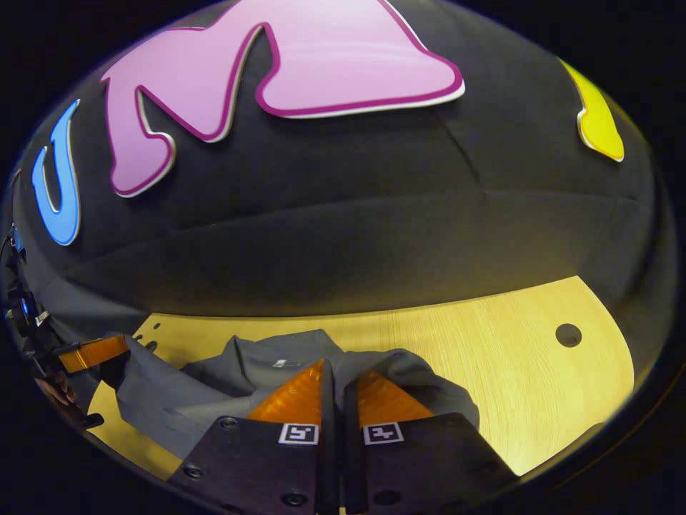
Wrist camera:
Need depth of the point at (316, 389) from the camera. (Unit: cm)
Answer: roughly 9.9 centimetres
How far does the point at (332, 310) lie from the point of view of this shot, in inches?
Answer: roughly 13.8 inches
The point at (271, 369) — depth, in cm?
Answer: roughly 29.4 centimetres
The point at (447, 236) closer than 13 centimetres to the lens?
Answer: no
